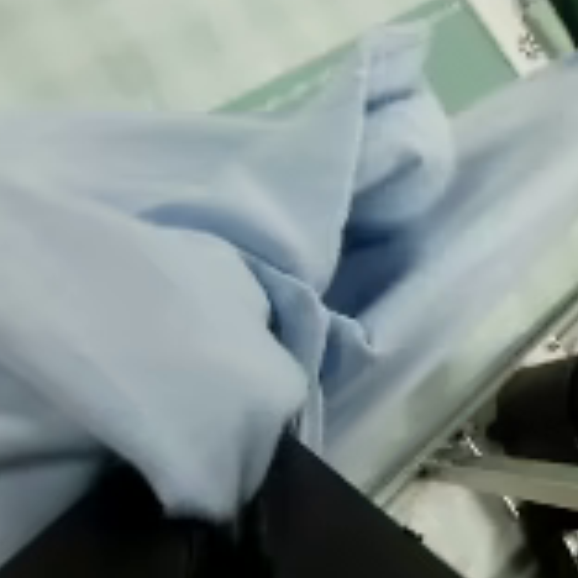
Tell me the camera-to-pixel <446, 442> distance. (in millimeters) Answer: ~707 millimeters
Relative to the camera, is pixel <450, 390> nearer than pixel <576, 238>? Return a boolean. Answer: true
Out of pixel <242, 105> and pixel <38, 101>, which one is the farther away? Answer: pixel <242, 105>
